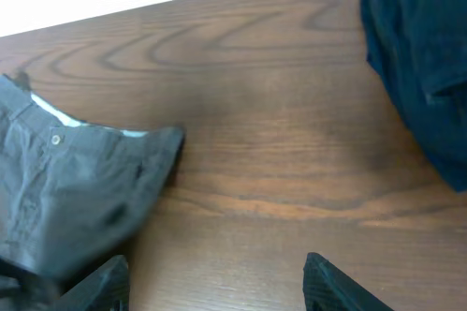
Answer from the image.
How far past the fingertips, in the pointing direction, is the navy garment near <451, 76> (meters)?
0.161 m

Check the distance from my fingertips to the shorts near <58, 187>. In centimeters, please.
39.9 cm

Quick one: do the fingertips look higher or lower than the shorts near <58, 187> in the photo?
lower

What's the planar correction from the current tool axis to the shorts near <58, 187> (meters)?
0.223 m to the left / 0.133 m down

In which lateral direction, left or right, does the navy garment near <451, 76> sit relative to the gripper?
right

